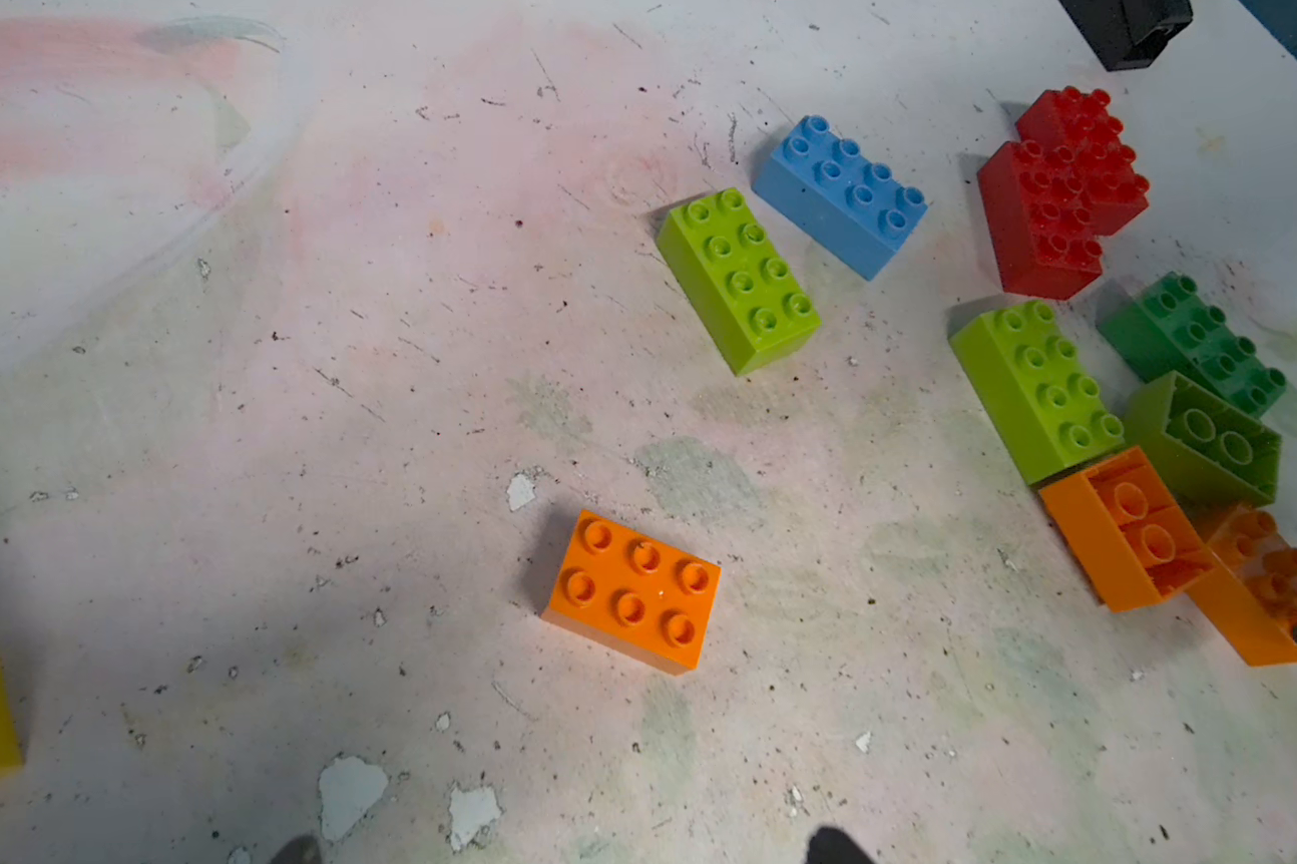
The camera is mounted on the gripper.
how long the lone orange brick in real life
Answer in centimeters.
4.7
